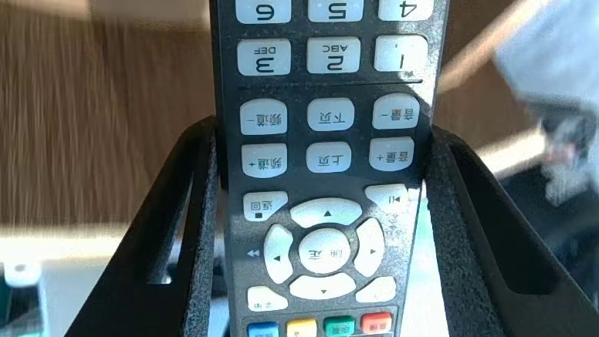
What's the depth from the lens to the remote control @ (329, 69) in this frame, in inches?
Depth: 4.6 inches.
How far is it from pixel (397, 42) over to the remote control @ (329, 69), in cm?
Just about 1.7 centimeters.
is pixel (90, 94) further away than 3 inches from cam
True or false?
True
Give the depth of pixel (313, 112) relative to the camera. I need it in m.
Depth: 0.120 meters.
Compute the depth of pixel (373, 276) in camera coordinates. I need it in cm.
Estimated at 13.9 centimeters.
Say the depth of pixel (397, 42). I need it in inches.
Somewhere near 4.5 inches.
